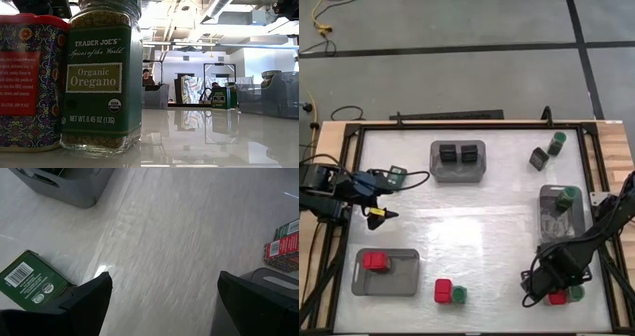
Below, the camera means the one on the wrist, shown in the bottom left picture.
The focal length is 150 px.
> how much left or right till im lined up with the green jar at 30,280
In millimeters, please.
179 left
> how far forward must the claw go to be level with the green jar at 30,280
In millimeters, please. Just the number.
88
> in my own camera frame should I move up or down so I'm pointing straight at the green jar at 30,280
down
